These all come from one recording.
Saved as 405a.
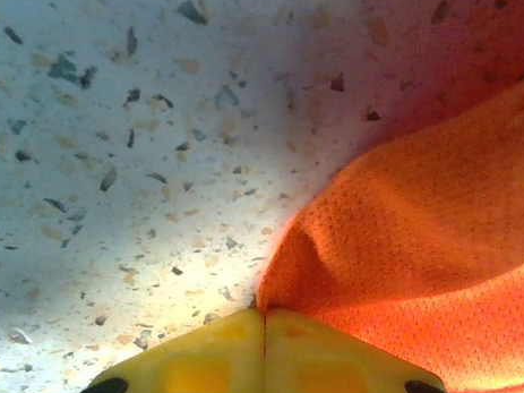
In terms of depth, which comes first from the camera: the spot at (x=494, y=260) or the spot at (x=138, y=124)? the spot at (x=138, y=124)
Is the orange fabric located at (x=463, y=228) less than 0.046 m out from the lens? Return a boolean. false
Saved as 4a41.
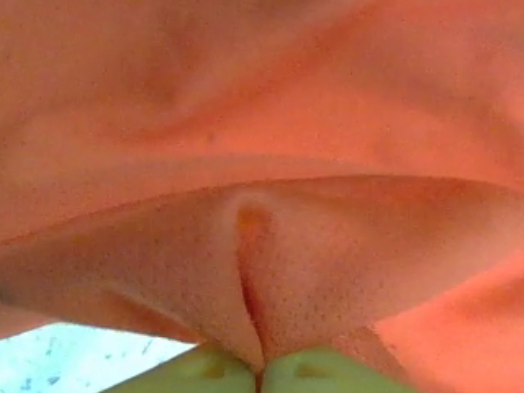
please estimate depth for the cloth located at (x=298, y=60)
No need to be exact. 0.18 m
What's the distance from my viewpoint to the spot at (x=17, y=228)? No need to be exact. 0.16 m
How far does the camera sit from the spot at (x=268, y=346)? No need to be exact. 0.09 m
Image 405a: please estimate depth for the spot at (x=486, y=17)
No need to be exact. 0.06 m
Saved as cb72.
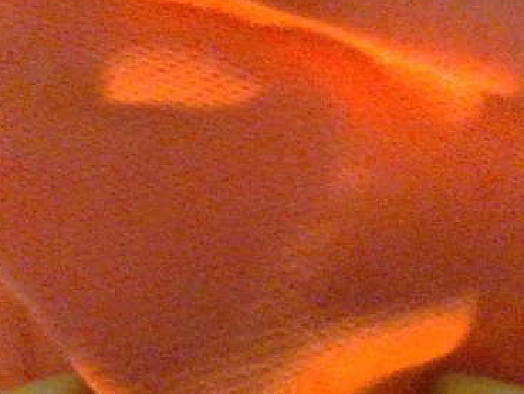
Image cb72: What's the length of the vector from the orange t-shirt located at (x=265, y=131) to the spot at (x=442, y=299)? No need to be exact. 0.03 m
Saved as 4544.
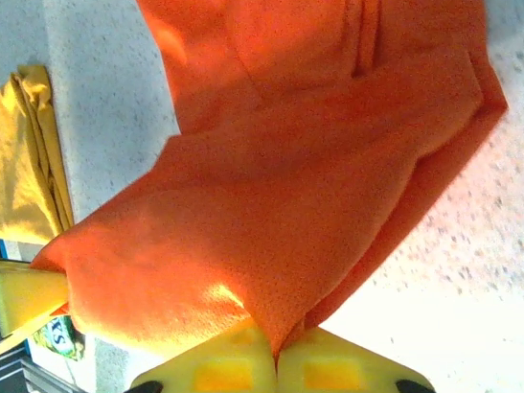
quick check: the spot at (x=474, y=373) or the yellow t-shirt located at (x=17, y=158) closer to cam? the spot at (x=474, y=373)
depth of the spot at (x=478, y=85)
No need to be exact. 0.17 m
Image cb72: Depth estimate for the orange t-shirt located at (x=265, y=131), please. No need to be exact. 0.08 m
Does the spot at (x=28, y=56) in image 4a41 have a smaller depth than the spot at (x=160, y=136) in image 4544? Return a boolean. true
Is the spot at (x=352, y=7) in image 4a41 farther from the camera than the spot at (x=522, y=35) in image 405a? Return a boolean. true
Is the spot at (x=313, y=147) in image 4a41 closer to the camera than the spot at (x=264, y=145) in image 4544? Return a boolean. true
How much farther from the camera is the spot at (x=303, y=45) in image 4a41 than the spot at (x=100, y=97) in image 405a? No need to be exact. 0.12 m
